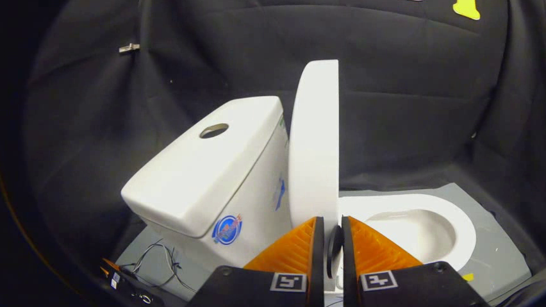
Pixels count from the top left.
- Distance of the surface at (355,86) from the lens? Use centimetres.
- That's 73.3 cm.
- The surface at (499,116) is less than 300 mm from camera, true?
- No.
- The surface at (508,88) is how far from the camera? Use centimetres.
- The surface at (508,88) sits about 45.9 cm away.
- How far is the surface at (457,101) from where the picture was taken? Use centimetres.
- I'd say 65.6 cm.
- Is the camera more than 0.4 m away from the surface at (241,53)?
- Yes.
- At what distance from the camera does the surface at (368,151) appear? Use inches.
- It's 36.2 in away.
